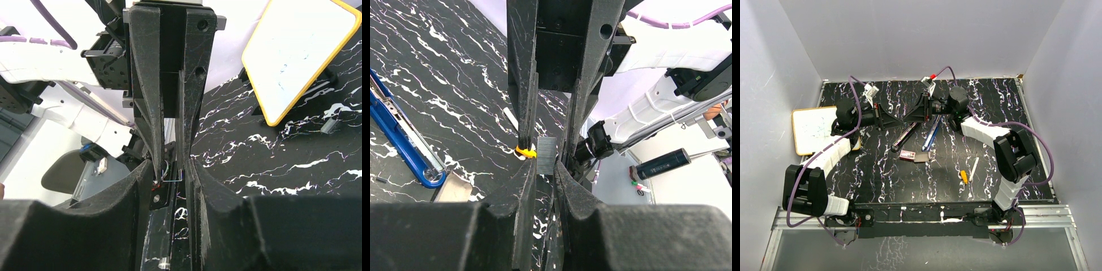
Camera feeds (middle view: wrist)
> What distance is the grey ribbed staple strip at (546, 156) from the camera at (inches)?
5.9
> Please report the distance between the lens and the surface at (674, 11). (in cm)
59.7
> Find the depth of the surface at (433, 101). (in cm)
40.8
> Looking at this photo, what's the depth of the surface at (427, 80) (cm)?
42.0
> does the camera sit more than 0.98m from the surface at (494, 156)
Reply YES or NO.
NO
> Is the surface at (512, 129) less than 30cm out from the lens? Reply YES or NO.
NO
